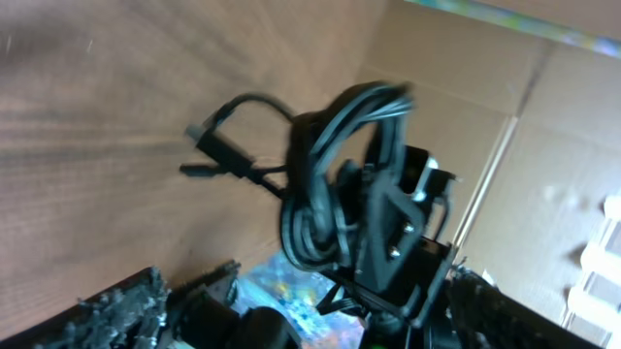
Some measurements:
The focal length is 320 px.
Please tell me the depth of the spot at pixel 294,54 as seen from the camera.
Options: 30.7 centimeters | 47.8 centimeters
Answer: 47.8 centimeters
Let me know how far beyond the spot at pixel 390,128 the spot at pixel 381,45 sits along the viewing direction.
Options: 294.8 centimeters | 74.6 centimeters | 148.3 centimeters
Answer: 74.6 centimeters
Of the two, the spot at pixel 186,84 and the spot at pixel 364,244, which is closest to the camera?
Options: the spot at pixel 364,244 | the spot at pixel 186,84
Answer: the spot at pixel 364,244
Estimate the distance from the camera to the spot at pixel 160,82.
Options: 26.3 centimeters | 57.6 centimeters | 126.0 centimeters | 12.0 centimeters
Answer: 26.3 centimeters
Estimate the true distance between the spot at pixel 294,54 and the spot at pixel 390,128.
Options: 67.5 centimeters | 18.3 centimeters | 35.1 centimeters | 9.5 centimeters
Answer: 35.1 centimeters
